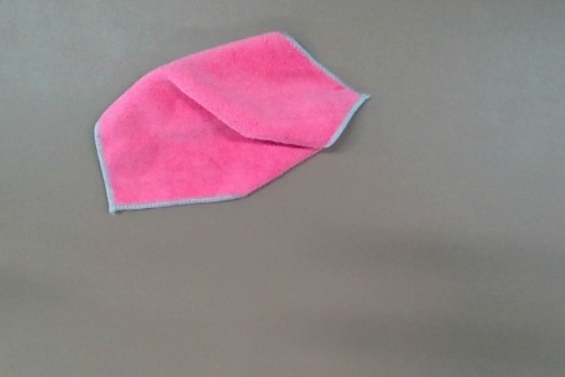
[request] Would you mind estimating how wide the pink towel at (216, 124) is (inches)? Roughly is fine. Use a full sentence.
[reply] The width of the pink towel at (216, 124) is 6 inches.
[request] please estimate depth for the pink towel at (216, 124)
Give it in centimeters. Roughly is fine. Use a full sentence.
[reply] The pink towel at (216, 124) has a depth from the camera of 49 centimeters.
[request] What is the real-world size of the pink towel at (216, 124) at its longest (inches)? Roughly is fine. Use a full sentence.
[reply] Physically, the pink towel at (216, 124) is about 10 inches in length.
